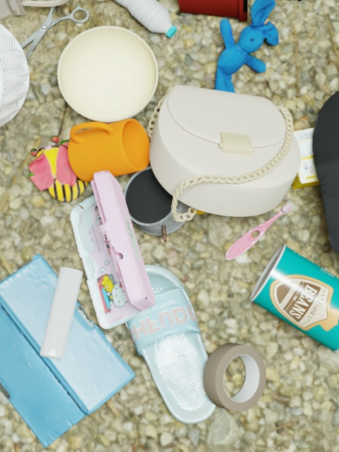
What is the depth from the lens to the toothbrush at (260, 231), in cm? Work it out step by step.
Edges: (225, 259), (291, 203)
Physical span across the view ≈ 13.3 cm
Apparent span = √((291 − 225)² + (259 − 203)²) = 87 px
Focal length ≈ 650 px
Depth = focal length × physical span / apparent span = 650 × 13.3 / 87 = 99.4 cm
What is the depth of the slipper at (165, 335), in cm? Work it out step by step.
Edges: (145, 265), (207, 419)
Physical span across the view ≈ 24.0 cm
Apparent span = √((207 − 145)² + (419 − 265)²) = 166 px
Depth = focal length × physical span / apparent span = 650 × 24.0 / 166 = 94.0 cm
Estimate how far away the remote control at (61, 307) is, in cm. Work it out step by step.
Edges: (72, 268), (50, 358)
Physical span across the view ≈ 13.3 cm
Apparent span = √((72 − 50)² + (358 − 268)²) = 93 px
Depth = focal length × physical span / apparent span = 650 × 13.3 / 93 = 93.0 cm
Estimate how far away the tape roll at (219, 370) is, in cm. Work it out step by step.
Edges: (234, 343), (234, 412)
Physical span across the view ≈ 9.9 cm
Apparent span = 412 − 343 = 69 px
Depth = focal length × physical span / apparent span = 650 × 9.9 / 69 = 93.3 cm
